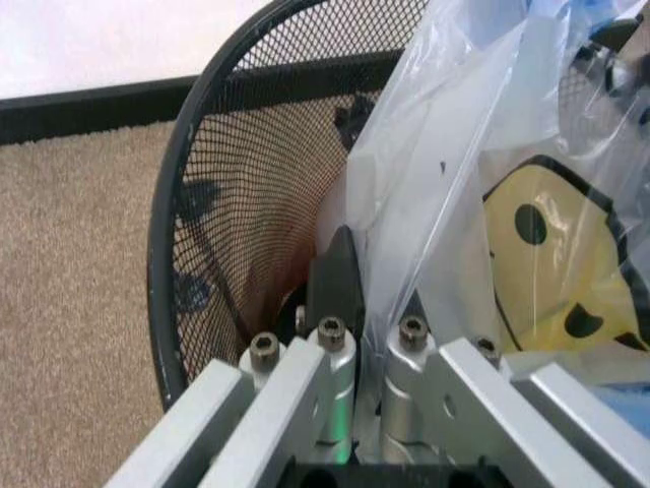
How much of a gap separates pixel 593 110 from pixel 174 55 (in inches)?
16.26

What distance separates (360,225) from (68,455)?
0.348m

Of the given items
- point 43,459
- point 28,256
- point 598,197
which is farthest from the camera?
point 28,256

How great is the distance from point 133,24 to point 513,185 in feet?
1.307

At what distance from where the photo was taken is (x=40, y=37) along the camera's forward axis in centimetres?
35.0

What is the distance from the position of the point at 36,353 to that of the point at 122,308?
0.084 m

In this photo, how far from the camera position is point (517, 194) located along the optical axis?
174 mm

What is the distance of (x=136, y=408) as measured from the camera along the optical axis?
0.332 metres

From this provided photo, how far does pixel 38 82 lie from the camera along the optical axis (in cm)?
38.2

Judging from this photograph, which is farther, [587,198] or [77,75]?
[77,75]

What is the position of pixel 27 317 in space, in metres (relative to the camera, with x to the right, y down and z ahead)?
(-0.315, 0.056, 0.351)

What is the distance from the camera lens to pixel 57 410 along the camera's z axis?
0.324 m

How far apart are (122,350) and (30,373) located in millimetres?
84

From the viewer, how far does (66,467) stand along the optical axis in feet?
1.007

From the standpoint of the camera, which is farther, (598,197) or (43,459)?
(43,459)

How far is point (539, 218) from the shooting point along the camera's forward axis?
0.562ft

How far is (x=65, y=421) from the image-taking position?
1.053ft

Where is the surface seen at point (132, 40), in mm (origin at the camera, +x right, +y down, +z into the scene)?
(-217, -177, 375)

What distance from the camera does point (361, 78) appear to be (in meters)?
0.484

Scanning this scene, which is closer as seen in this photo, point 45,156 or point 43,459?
point 43,459

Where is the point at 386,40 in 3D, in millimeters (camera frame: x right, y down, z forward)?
(88, -213, 453)

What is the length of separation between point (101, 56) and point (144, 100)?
5.9cm

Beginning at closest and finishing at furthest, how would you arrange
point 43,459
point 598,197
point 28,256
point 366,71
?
point 598,197 → point 43,459 → point 28,256 → point 366,71
